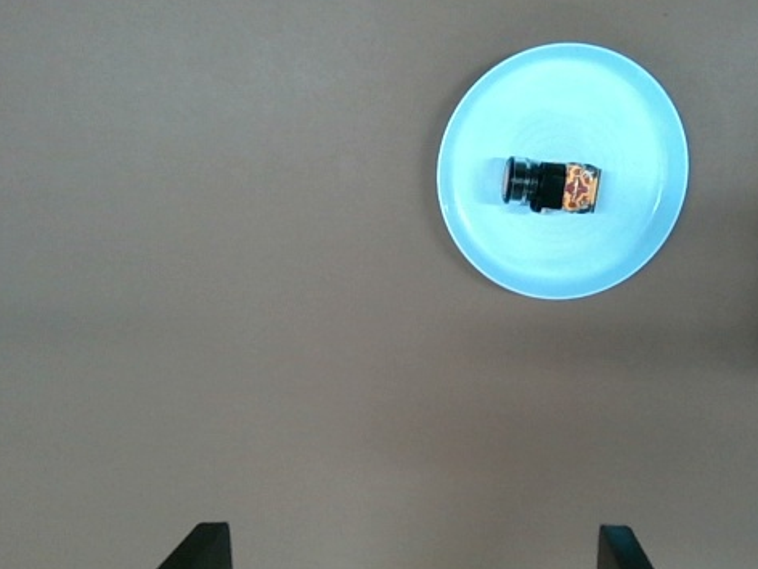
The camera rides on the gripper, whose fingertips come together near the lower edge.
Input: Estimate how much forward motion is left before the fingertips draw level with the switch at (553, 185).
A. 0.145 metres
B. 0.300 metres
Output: B
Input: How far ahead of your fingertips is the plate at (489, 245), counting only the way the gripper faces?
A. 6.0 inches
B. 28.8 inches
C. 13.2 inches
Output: C
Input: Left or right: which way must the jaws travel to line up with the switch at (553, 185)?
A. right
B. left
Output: A
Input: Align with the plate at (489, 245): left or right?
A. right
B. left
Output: A
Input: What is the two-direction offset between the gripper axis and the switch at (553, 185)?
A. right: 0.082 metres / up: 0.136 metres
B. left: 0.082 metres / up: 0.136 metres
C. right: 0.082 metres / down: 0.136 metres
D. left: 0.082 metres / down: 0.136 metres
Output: A
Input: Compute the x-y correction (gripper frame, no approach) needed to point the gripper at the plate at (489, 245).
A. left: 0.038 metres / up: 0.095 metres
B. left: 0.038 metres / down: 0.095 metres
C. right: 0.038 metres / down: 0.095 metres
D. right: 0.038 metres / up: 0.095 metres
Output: D
